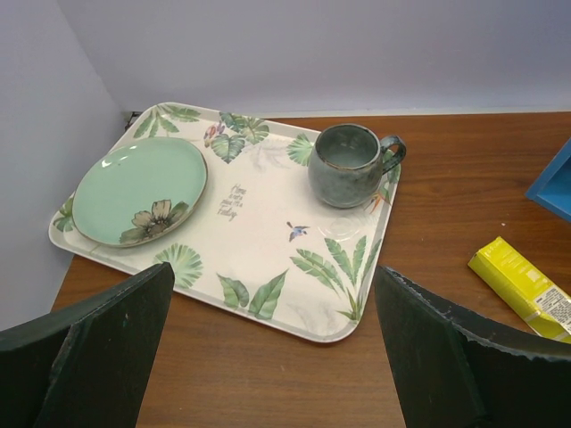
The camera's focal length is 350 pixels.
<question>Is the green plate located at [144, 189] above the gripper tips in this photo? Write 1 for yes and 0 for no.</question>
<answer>1.</answer>
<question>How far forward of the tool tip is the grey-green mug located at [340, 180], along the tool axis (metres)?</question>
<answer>I'd say 0.229 metres.</answer>
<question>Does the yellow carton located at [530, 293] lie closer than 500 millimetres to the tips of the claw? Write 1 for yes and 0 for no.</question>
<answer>1</answer>
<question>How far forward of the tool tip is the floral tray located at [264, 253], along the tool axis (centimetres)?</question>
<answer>It's 18.4 centimetres.</answer>
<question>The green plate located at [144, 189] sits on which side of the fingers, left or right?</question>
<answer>Left, judging by the image.</answer>
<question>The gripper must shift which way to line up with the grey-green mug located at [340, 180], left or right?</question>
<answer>Right.</answer>
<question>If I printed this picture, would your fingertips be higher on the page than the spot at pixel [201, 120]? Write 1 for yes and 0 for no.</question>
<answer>0.</answer>
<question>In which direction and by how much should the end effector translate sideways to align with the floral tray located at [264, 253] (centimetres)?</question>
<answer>2.5 centimetres to the left, roughly.</answer>
